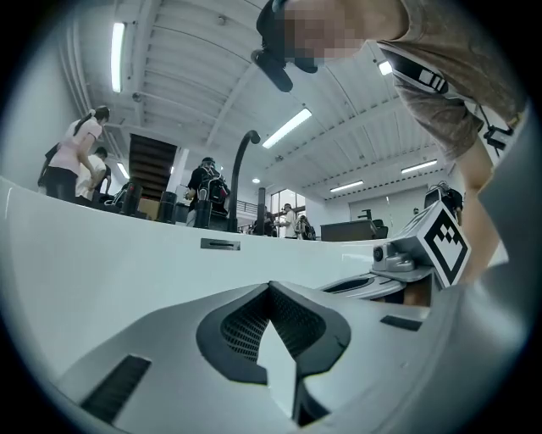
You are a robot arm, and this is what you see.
the dark curved faucet near (236, 174) / the point at (322, 215) distance: 6.1 meters
the point at (302, 143) / the point at (257, 128) distance: 1.1 meters
the point at (387, 204) / the point at (197, 213) distance: 6.3 meters
the point at (247, 188) / the point at (303, 182) distance: 2.3 meters
camera-nearest of the point at (322, 215) and the dark curved faucet near (236, 174): The dark curved faucet near (236, 174)
depth order the point at (247, 188) vs the point at (197, 213) - farther: The point at (247, 188)
